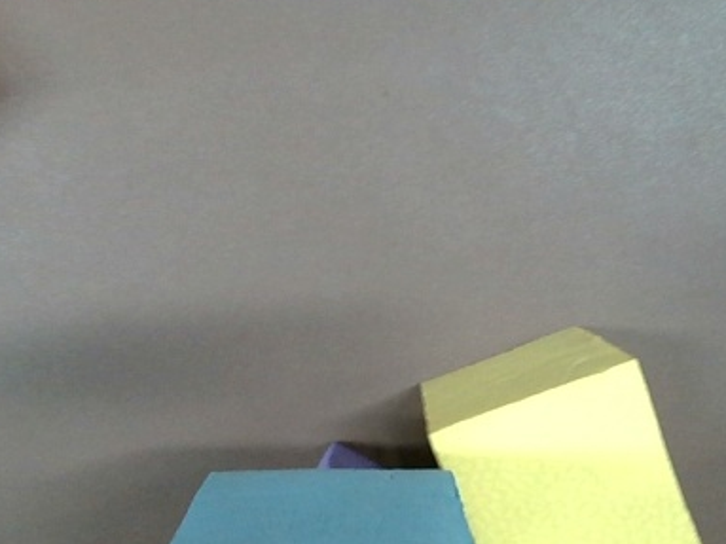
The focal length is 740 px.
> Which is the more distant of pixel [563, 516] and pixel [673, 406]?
pixel [673, 406]
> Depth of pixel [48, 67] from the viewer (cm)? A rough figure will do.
26 cm
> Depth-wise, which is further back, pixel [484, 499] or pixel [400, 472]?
pixel [484, 499]
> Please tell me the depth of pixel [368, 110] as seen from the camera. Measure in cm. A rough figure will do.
26 cm
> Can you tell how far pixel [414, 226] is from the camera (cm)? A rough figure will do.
26 cm
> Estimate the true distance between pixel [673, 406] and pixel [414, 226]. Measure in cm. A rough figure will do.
11 cm
